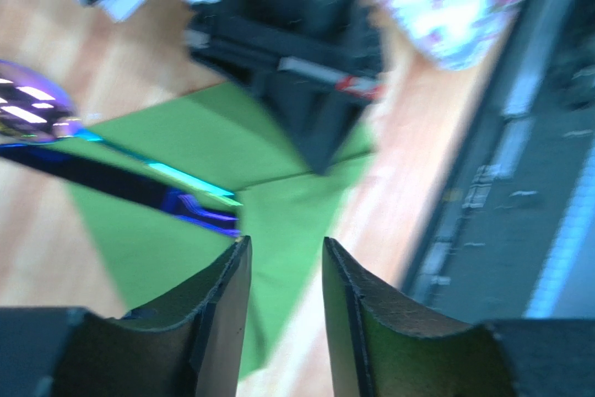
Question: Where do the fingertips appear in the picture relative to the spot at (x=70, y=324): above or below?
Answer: above

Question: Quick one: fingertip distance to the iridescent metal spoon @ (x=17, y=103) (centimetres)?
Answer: 16.6 cm

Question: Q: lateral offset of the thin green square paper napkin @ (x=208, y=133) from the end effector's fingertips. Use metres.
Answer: left 0.054 m

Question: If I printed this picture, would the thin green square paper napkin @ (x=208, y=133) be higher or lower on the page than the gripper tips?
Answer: higher

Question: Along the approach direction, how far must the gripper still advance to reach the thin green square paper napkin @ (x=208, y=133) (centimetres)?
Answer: 10.8 cm

